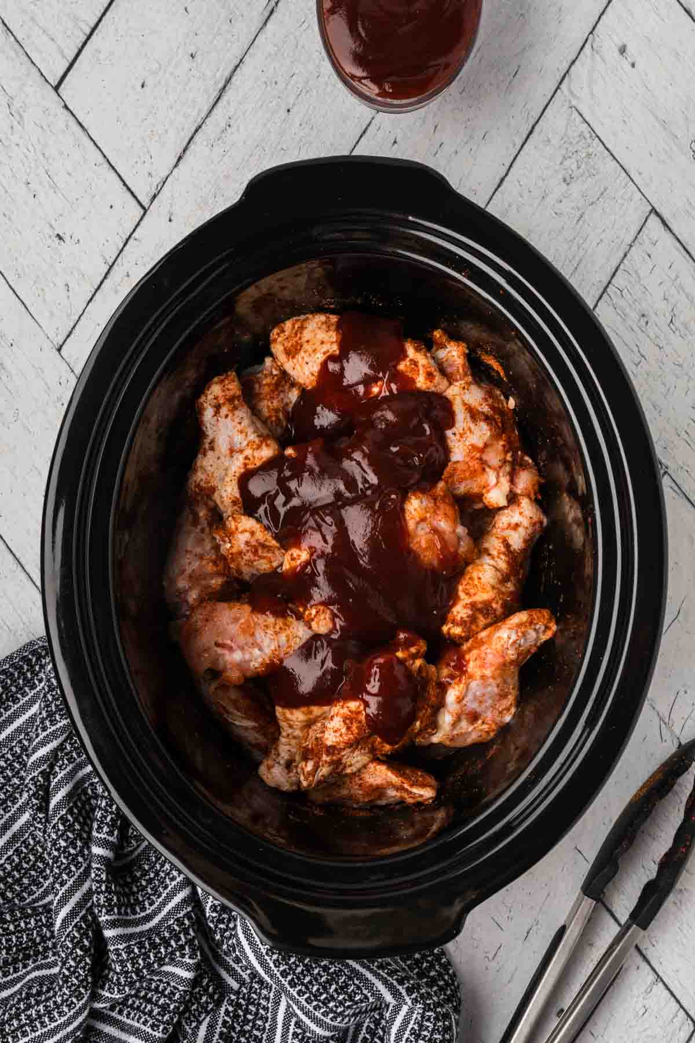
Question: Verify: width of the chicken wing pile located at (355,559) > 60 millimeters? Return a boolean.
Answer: true

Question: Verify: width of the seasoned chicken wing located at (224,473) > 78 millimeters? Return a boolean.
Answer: false

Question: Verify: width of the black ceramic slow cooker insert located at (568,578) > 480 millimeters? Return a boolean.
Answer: false

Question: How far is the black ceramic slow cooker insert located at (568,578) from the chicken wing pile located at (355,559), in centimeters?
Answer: About 9.9 centimeters apart.

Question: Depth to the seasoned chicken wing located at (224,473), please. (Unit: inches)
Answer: It's roughly 26.5 inches from the lens.

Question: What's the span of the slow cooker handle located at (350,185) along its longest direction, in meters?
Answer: Probably 0.087 meters.

